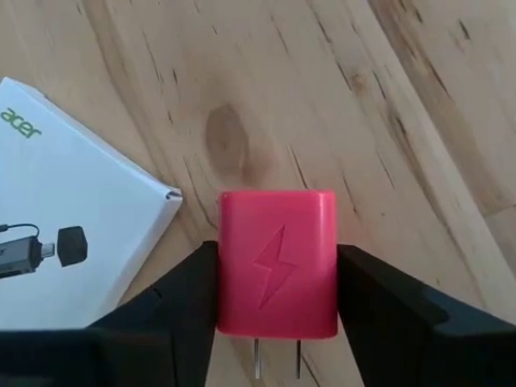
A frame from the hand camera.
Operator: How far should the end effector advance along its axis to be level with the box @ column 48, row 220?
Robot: 0.018 m
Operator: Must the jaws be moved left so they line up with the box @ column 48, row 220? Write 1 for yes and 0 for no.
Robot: 1
